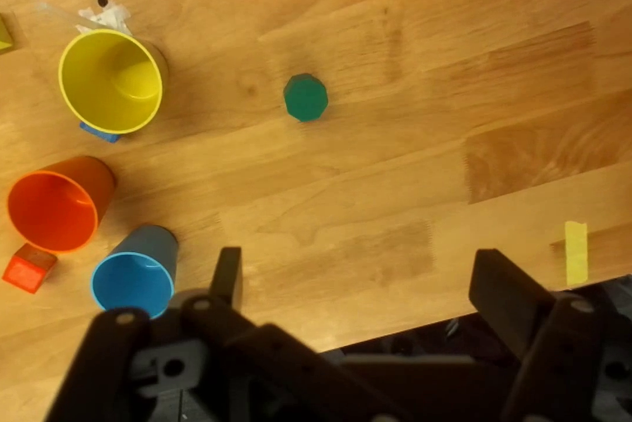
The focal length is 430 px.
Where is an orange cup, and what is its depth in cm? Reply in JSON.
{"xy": [61, 195], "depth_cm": 43.4}
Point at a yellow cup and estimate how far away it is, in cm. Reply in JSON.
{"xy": [113, 65], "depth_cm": 39.8}
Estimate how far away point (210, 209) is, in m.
0.465
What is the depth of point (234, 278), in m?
0.133
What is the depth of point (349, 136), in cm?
43.6
